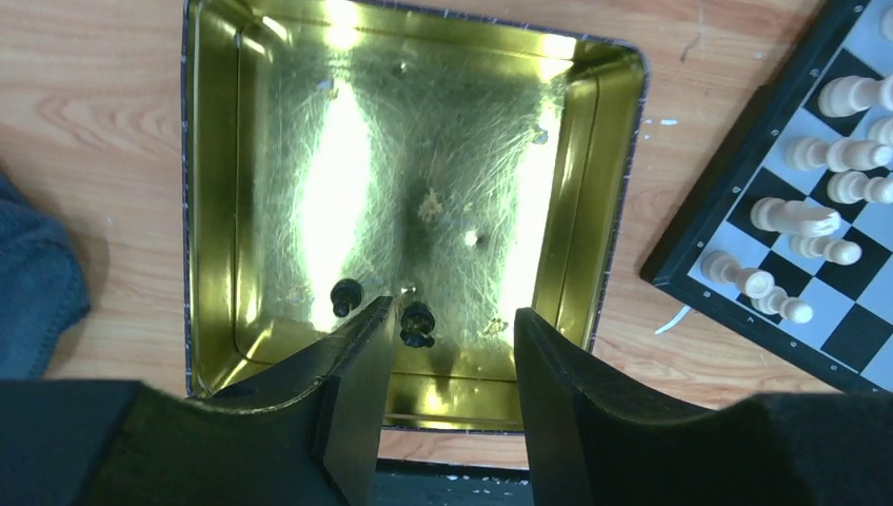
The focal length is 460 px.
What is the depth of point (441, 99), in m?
0.215
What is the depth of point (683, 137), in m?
0.233
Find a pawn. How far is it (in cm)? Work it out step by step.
Position in the image: (752, 279)
Edge pixels: (705, 260), (769, 291)
Span in pixels = √((769 - 705)² + (291 - 260)²) = 71 px
Real span ≈ 3.2 cm
Depth = focal length · real span / span in pixels = 460 · 3.2 / 71 = 20.7 cm
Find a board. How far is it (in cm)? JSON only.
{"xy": [838, 347], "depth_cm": 25.3}
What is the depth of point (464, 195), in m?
0.227
